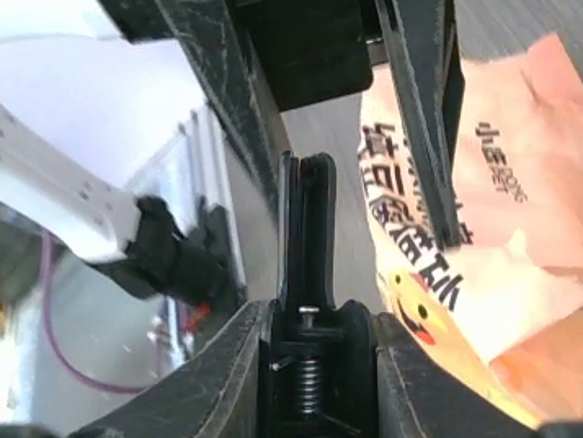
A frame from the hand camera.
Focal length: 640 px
Between point [425, 31] and point [489, 257], which is nearer the lens?
point [425, 31]
is point [64, 272] behind point [183, 435] depth-wise
yes
Calculate the distance from point [425, 31] to point [489, 257].
about 4.3 inches
How far back from the lens is point [412, 432]?
about 3.0 inches
